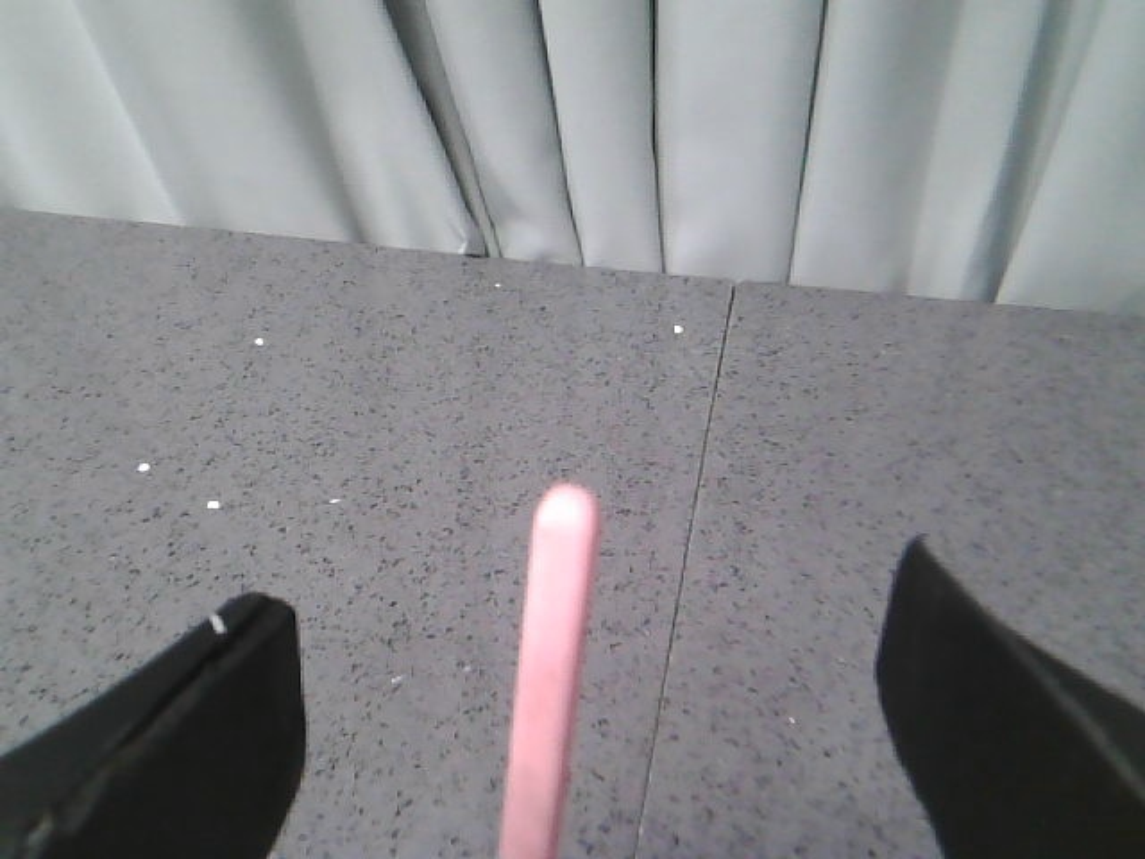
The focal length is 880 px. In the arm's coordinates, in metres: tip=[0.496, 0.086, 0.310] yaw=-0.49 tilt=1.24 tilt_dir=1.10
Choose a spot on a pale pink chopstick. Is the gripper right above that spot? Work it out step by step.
Pale pink chopstick: pixel (566, 523)
Spot straight below the gripper: (589, 650)
Offset right in the image: about 0.000 m
Offset up in the image: about 0.001 m
Image right, in the arm's axes = (cos(yaw), sin(yaw)) = (cos(-0.49), sin(-0.49)) = (0.882, -0.471)
Image up, in the arm's axes = (-sin(yaw), cos(yaw)) = (0.471, 0.882)
Move = offset right * image right + offset up * image up = 0.000 * (0.882, -0.471) + 0.001 * (0.471, 0.882) = (0.000, 0.001) m
Target = tip + move = (0.496, 0.086) + (0.000, 0.001) = (0.496, 0.087) m
Length of the move = sqrt(0.000^2 + 0.001^2) = 0.001 m
Lined up (within 0.02 m)? 0.001 < 0.02, so yes
